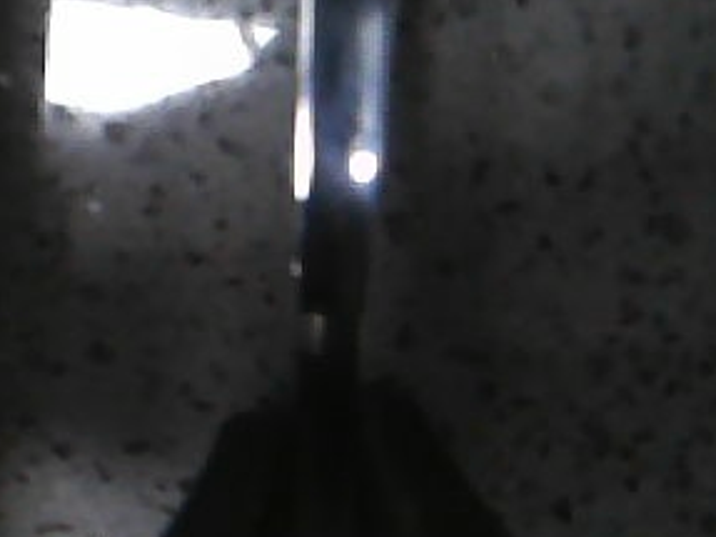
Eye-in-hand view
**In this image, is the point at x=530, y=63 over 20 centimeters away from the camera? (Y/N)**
N.

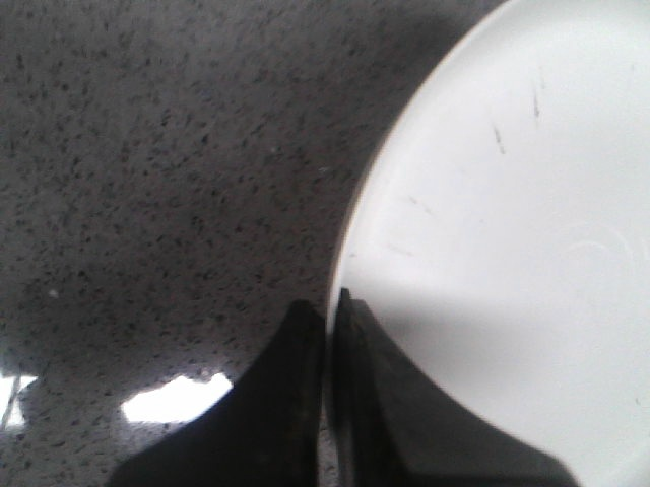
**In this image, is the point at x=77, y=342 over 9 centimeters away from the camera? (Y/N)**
Y.

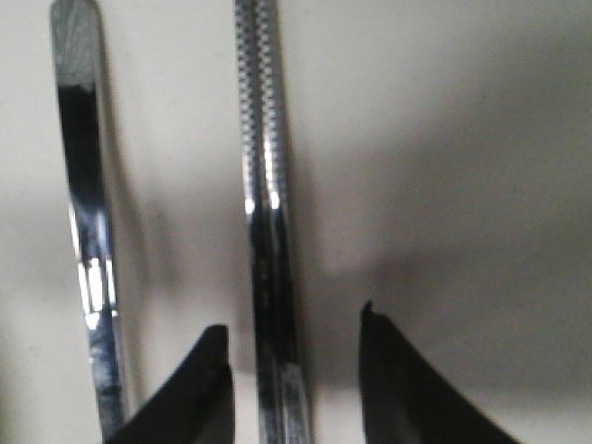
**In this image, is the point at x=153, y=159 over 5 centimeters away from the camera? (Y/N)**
Y.

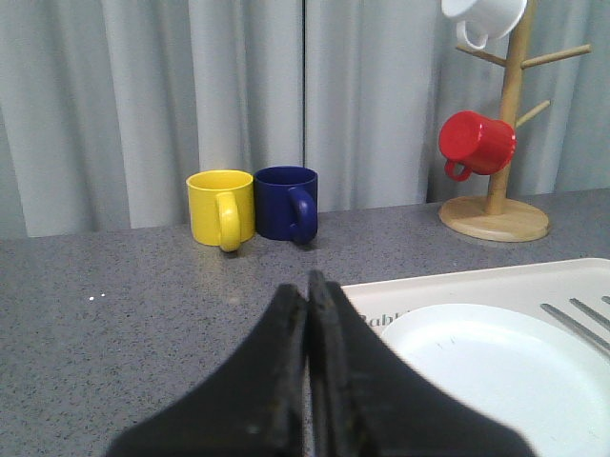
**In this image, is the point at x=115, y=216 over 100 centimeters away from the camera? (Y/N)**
N.

